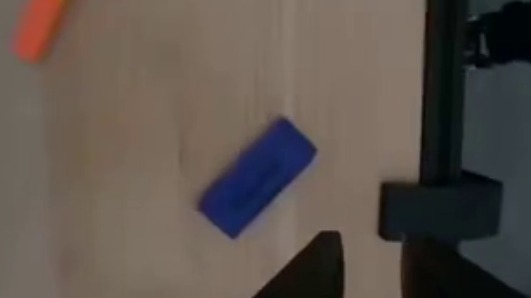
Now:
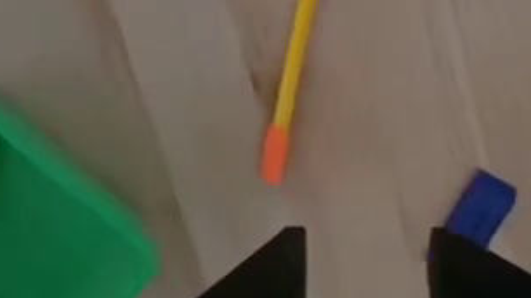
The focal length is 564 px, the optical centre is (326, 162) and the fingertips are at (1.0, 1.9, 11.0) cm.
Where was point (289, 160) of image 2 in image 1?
[56, 34]
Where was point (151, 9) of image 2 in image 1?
out of view
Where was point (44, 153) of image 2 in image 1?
out of view
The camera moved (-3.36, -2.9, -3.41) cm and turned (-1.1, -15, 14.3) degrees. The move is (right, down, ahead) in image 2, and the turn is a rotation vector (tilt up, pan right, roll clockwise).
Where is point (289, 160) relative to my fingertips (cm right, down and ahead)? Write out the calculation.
In image 1: (56, 34)
Lens distortion: small
Corrected for the turn = (56, 34) rotated by (1.1, 15, -14.3) degrees = (197, 82)
Shift in x = 197 − 289 = -92 px
Pixels from centre = 197 − 326 = -129 px
Depth = (focal length × move right − pixels from centre × move ahead) / shift = (564 × (-3.36) − (-129) × (-3.41)) / (-92) = (-1895.04 − 439.89) / (-92) = -2334.93 / (-92) = 25.4 cm
Right of the camera = (x − centre x) × depth / focal length = (289 − 326) × 25.4 / 564 = -1.7 cm
Down from the camera = (y − centre y) × depth / focal length = (160 − 162) × 25.4 / 564 = -0.1 cm
Offset = (right, down, depth) − fingertips = (-1.7, -0.1, 25.4) − (1.0, 1.9, 11.0) = (-2.7, -2.0, 14.4) cm
Would the fingertips close on that exact spot? no
